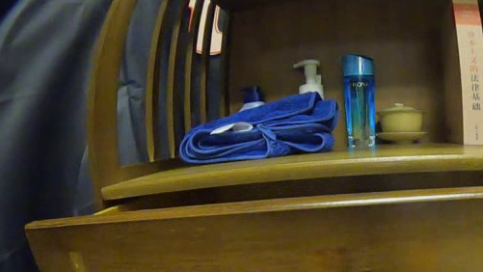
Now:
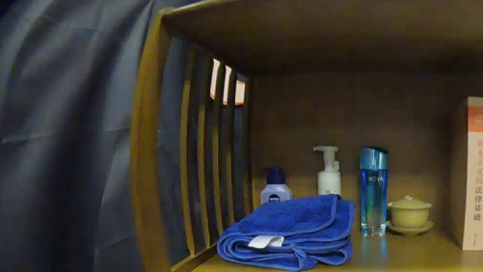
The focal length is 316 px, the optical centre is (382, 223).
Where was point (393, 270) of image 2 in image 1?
[383, 152]
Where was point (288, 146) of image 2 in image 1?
[268, 69]
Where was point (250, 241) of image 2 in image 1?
[212, 130]
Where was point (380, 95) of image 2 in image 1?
[362, 15]
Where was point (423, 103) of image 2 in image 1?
[408, 20]
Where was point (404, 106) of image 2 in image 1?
[388, 23]
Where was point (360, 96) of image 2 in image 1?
[341, 17]
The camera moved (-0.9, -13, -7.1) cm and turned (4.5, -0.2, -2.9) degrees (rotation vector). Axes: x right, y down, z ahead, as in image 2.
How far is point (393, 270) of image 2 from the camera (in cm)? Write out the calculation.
Match in image 1: (383, 152)
Lens distortion: too large to triangulate
Estimated depth ≈ 40.6 cm
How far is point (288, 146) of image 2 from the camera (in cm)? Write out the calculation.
Match in image 1: (268, 69)
Lens distortion: too large to triangulate
Estimated depth ≈ 60.6 cm
